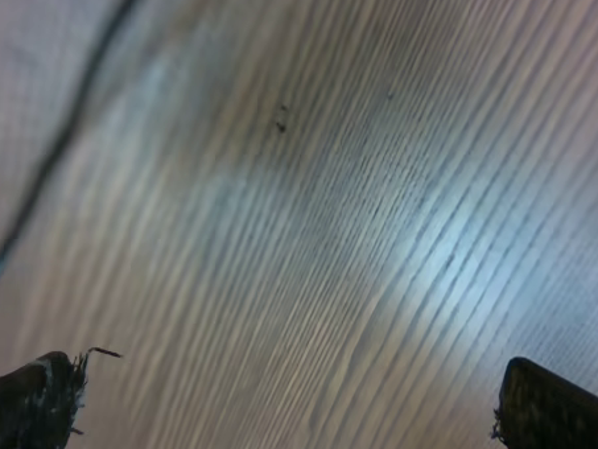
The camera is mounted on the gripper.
Prompt: If you measured from the camera, would the point at (548, 424) or the point at (477, 45) be closer?
Response: the point at (548, 424)

Prompt: If you measured from the camera, would the point at (12, 312) or the point at (545, 391) be closer?
Response: the point at (545, 391)

Prompt: Give me the range from the camera to the point at (300, 226). Give it in centimetres. Roughly is fine.
Response: 22 centimetres

Prompt: Give me the range from the camera to the point at (279, 145). Give it in centimetres. Roughly is fine.
Response: 20 centimetres

Prompt: Find the distance between the point at (363, 177) and the camera. Give it in centimetres. Roughly is fine.
Response: 21 centimetres

